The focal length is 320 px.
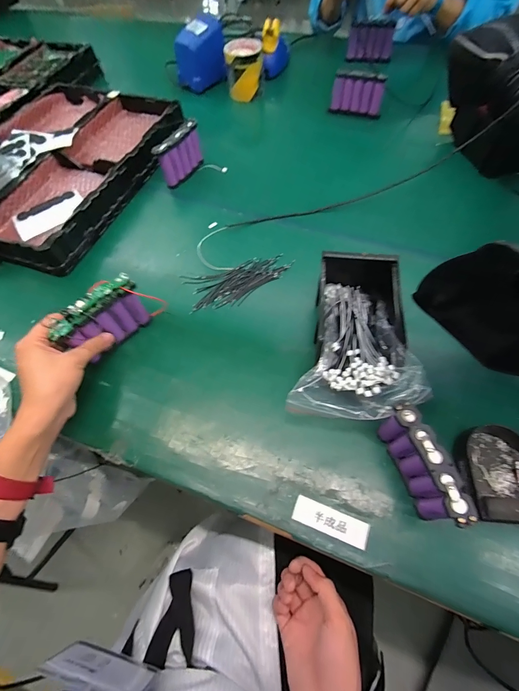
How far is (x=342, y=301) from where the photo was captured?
46.2 cm

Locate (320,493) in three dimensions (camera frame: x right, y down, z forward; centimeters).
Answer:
(7.0, 17.1, 36.6)

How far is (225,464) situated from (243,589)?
18.4 centimetres

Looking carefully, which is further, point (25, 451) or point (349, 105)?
point (349, 105)

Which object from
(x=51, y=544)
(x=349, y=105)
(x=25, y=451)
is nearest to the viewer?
(x=25, y=451)

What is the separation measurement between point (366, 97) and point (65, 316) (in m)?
0.79

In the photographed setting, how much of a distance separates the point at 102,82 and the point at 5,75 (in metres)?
0.24

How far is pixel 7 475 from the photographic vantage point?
332 mm

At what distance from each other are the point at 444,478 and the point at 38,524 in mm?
754

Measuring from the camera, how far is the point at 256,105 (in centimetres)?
82.1

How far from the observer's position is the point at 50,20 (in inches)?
52.20

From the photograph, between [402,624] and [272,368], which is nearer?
[272,368]

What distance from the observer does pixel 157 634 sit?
0.42 m

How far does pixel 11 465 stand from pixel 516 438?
56.0 centimetres

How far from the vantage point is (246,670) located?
377 millimetres

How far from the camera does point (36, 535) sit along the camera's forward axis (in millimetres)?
635

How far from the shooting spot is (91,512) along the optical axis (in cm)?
59.3

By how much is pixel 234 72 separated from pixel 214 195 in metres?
0.35

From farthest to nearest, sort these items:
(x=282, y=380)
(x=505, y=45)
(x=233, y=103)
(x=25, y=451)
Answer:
(x=233, y=103) > (x=505, y=45) > (x=282, y=380) > (x=25, y=451)

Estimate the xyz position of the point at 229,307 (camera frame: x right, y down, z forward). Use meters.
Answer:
(-0.048, -0.061, 0.500)

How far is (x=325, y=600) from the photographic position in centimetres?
33.9

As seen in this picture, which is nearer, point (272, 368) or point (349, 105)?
point (272, 368)

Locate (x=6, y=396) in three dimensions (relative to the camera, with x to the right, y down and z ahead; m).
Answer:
(-0.342, 0.069, 0.430)
